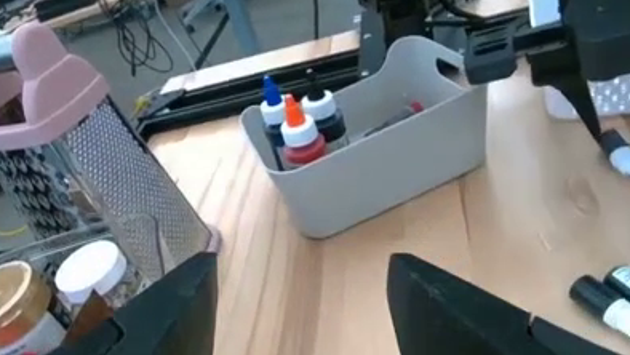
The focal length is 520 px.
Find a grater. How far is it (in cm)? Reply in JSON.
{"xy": [82, 176], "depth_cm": 37.2}
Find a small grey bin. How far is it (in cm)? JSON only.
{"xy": [426, 151], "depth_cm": 41.3}
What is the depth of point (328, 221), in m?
0.42
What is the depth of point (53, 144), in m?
0.36
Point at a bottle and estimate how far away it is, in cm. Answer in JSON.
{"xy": [626, 280], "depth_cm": 29.6}
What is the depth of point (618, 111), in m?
0.43
